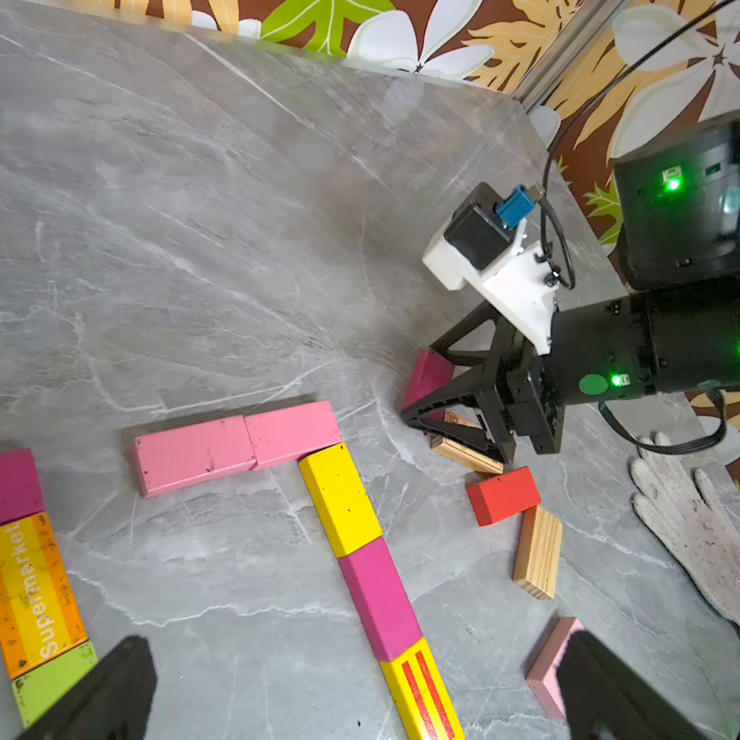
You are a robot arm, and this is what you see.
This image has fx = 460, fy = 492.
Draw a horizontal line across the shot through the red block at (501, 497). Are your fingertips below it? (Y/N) Y
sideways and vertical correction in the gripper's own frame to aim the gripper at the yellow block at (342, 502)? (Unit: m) left 0.008 meters / down 0.091 meters
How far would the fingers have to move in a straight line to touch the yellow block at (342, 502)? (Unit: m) 0.188 meters
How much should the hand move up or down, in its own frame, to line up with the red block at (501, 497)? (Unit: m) down 0.131 meters
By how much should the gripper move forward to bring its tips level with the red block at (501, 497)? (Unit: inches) 8.7 inches
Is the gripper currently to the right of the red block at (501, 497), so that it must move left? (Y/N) N
